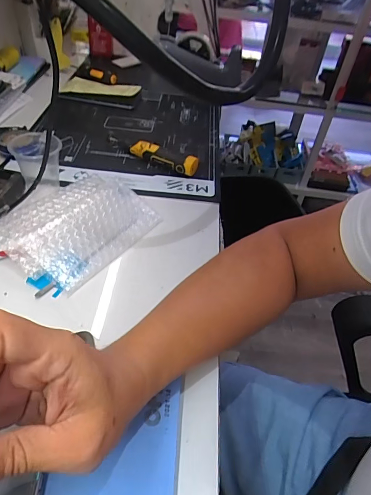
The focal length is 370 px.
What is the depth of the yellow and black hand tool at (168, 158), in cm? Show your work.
Opposite edges: (129, 147), (198, 168)
Actual size across the view ≈ 11.6 cm
Size in pixels = sqrt((198 - 129)^2 + (168 - 147)^2) = 72 px
Distance = focal length * actual size / size in pixels = 370 * 11.6 / 72 = 59.6 cm
